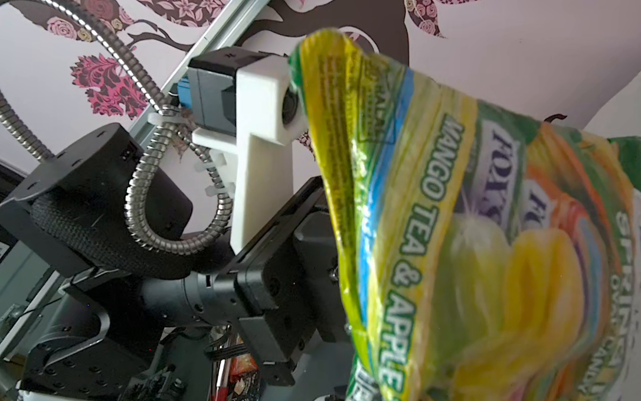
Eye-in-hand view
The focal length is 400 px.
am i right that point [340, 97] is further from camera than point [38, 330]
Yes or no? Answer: No
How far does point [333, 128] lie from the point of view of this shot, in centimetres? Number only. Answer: 8
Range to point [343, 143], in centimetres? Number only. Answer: 8
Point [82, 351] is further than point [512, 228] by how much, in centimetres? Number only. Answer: 18
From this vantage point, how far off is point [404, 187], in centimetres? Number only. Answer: 8
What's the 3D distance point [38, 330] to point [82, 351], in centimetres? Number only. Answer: 4
